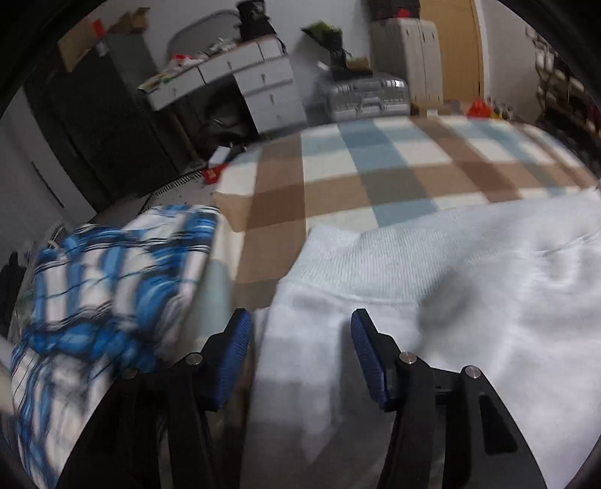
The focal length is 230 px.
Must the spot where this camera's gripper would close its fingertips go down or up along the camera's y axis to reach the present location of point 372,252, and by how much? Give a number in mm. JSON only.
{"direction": "up", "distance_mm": 38}

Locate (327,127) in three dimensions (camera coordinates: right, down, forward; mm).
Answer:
(45, -229, 367)

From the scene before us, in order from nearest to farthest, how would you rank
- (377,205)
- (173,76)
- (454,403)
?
1. (454,403)
2. (377,205)
3. (173,76)

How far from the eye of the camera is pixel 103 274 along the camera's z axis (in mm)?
132

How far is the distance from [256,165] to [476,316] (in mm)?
322

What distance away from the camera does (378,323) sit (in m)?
0.11

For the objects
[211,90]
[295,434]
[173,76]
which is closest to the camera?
[295,434]

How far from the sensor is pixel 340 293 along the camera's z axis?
0.12m

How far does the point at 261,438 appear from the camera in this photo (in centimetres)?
8.1

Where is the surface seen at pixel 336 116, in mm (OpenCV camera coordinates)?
(175, -723, 1035)

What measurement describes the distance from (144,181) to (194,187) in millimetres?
519

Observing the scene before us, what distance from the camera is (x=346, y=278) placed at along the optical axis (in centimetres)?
12.5

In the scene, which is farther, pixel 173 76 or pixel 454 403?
pixel 173 76

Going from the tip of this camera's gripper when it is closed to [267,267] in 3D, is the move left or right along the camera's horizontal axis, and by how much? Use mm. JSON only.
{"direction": "left", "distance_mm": 29}

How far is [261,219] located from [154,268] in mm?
123

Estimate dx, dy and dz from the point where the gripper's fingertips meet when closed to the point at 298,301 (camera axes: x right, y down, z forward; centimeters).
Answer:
(-0.1, -1.3, -1.4)

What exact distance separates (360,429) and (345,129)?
0.40 m

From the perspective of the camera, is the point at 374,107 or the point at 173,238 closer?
the point at 173,238

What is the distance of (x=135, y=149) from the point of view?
1167 millimetres

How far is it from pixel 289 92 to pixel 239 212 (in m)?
1.25

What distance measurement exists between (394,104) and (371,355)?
1289 millimetres

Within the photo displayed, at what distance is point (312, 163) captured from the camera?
29.1cm

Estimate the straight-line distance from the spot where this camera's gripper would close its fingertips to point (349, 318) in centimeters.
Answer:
3.0

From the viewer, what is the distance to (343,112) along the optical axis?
1017 mm

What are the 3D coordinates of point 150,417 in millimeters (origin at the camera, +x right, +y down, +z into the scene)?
(-47, 49, 49)

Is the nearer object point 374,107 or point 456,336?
point 456,336

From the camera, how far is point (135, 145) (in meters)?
1.14
